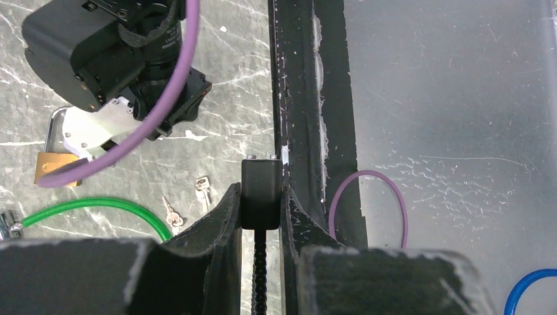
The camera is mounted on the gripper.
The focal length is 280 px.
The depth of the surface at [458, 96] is 0.472 m.
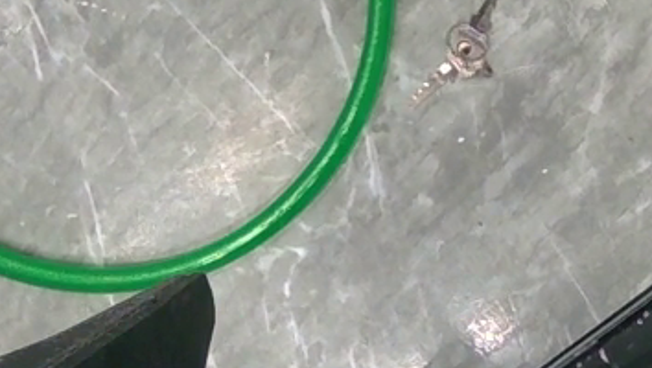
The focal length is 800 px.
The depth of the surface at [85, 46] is 0.388 m.
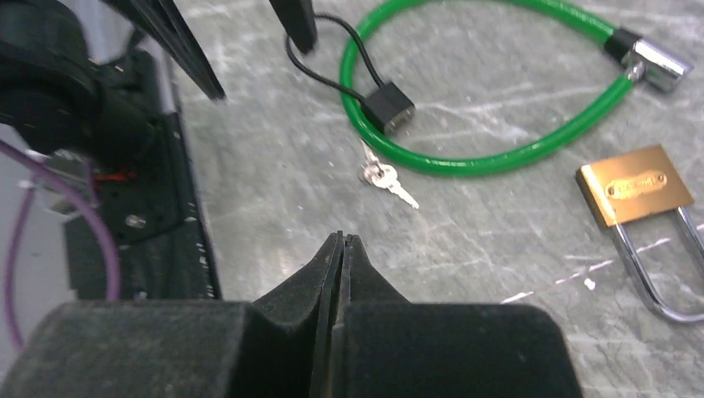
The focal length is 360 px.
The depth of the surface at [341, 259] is 0.112 m.
